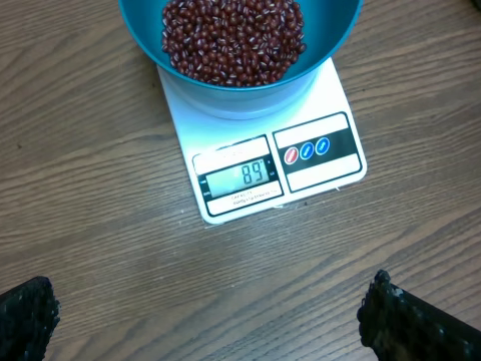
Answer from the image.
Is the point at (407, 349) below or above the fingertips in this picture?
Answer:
In the picture, the point at (407, 349) is below the fingertips.
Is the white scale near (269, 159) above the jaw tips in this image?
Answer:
Yes.
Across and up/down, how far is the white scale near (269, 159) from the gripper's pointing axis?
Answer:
The sideways and vertical offset from the gripper's axis to the white scale near (269, 159) is 4.6 cm right and 3.6 cm down.
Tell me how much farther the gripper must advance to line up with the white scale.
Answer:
19.1 cm.
